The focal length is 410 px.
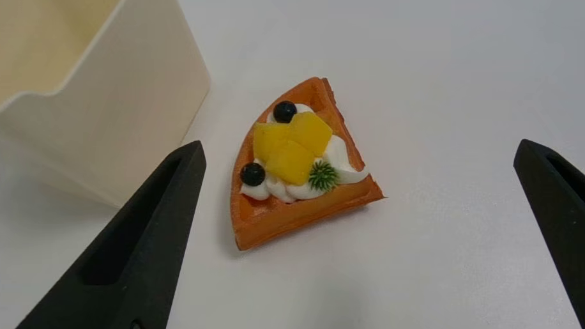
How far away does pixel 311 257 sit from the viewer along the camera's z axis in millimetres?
244

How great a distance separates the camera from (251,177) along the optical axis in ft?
0.734

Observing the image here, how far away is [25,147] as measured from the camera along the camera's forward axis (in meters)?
0.183

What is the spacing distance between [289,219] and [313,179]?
1.09 inches

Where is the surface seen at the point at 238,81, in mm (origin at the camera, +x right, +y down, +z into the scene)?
(-38, -60, 307)

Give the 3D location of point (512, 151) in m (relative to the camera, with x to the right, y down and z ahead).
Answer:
(0.141, -0.009, 0.251)

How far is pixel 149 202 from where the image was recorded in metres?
0.098

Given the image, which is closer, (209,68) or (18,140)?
(18,140)

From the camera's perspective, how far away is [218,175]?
27.6 cm

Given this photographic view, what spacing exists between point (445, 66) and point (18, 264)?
309mm

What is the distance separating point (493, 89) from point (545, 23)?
74 mm

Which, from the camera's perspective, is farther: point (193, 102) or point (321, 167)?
point (193, 102)

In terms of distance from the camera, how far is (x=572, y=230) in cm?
8.7

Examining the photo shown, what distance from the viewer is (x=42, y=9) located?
27.9cm

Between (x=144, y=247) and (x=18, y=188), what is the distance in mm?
263

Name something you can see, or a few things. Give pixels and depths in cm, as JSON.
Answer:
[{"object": "cream bin", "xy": [47, 52], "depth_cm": 28.9}, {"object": "triangle bread", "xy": [296, 163], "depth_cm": 21.8}]

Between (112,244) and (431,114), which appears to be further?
(431,114)

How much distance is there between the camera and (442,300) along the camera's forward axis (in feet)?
0.726
